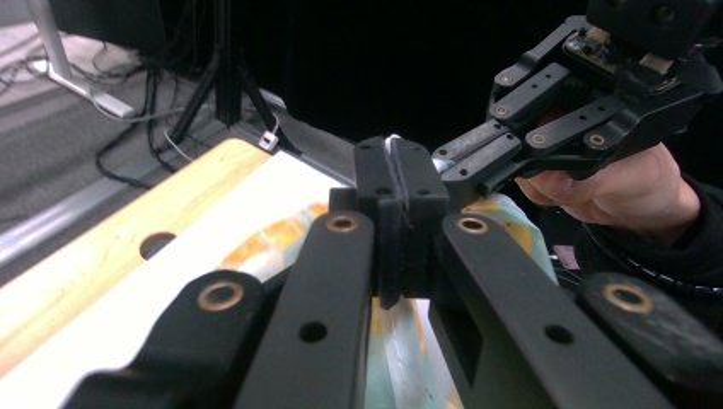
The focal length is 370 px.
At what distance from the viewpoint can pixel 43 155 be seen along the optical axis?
124.1 centimetres

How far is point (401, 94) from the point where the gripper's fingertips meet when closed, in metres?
1.142

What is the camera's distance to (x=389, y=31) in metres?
1.086

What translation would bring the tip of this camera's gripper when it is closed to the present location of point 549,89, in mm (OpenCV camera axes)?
(95, -56, 86)

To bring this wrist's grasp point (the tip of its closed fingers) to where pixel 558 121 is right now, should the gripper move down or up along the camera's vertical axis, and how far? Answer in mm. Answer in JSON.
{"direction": "up", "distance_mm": 36}

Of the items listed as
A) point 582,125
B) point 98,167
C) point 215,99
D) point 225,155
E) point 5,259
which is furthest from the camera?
point 215,99

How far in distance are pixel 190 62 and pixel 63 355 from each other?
5.246ft

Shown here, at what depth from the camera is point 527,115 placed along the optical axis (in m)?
0.192

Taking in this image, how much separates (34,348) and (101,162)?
1.129 meters

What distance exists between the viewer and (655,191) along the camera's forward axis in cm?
22.1

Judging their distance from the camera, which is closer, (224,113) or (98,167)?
(98,167)

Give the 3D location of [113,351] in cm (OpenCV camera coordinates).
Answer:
(-24.7, 14.6, 36.5)

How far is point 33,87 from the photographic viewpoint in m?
1.451

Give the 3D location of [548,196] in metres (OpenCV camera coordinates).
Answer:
(0.105, -0.004, 0.207)

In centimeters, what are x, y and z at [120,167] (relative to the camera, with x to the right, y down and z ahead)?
(-84.9, -13.0, 129.3)

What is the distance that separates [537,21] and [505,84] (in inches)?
36.30

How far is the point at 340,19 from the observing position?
43.88 inches

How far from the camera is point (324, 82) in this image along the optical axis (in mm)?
1257

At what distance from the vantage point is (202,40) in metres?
1.580

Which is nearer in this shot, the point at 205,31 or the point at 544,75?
the point at 544,75

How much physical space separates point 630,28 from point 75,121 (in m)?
1.722

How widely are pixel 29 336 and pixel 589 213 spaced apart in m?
0.519

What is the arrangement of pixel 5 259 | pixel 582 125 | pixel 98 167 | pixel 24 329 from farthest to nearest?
pixel 98 167
pixel 5 259
pixel 24 329
pixel 582 125

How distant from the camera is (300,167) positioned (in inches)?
24.62

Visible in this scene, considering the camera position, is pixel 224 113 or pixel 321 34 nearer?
pixel 321 34

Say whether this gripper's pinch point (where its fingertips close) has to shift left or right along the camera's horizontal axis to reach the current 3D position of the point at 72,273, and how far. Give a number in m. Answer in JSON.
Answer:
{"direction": "left", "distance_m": 0.341}

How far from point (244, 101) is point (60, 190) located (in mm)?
770
